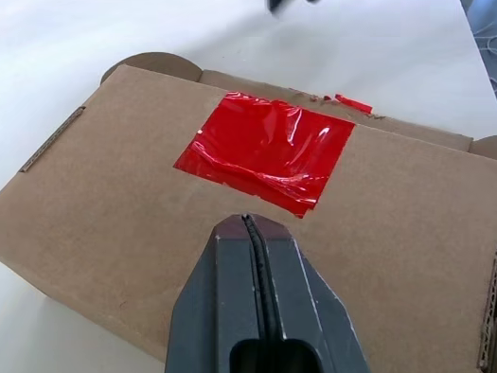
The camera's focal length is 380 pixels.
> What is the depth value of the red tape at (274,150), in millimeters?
123
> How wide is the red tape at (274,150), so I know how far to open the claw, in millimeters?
46
